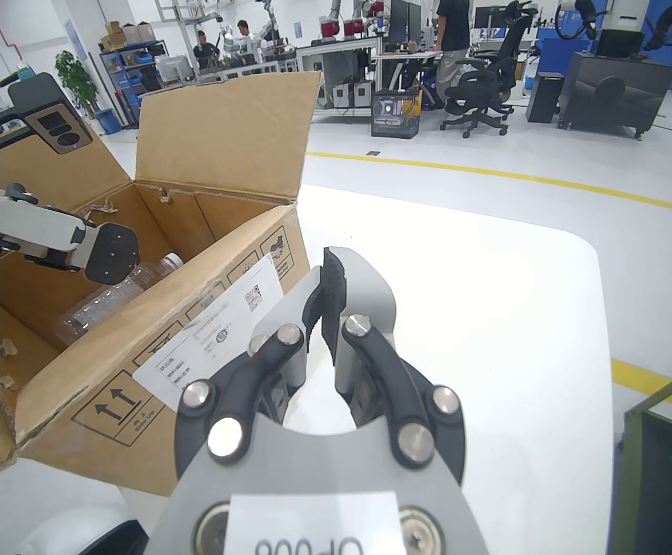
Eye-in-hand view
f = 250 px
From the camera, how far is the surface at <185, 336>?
164 millimetres
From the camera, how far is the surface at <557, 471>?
183 millimetres
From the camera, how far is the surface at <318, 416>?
246 millimetres
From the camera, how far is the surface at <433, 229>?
433 millimetres
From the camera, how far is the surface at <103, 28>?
3023 millimetres
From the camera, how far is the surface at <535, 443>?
200 millimetres
